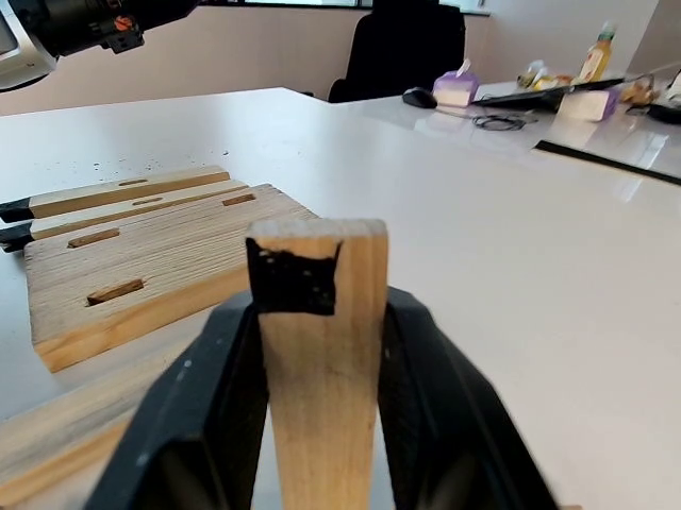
the tissue box seen at <452, 90> depth from viewpoint	32 inches.
required jaw opening for the tissue box seen at <452, 90>	4 inches.
